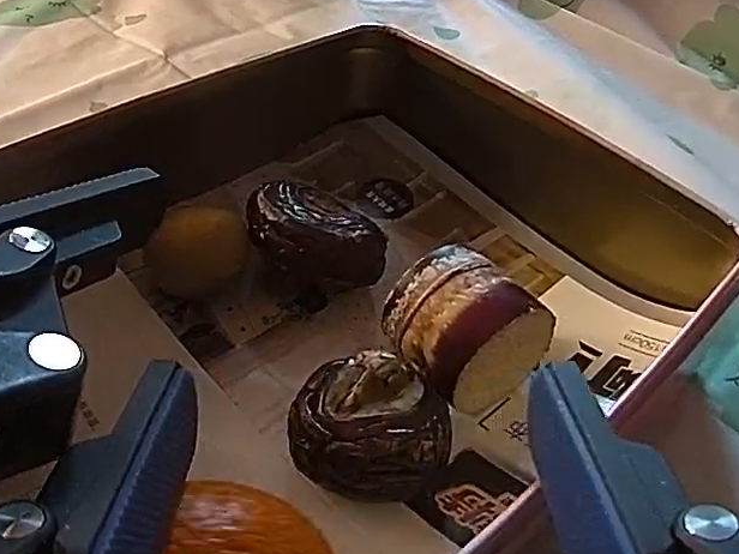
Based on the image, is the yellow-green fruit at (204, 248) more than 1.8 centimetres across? yes
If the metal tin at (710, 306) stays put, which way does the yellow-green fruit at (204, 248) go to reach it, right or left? right
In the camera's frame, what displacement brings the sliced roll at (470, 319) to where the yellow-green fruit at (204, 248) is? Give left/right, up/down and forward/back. left 6.5 centimetres, up 1.4 centimetres and forward 2.4 centimetres
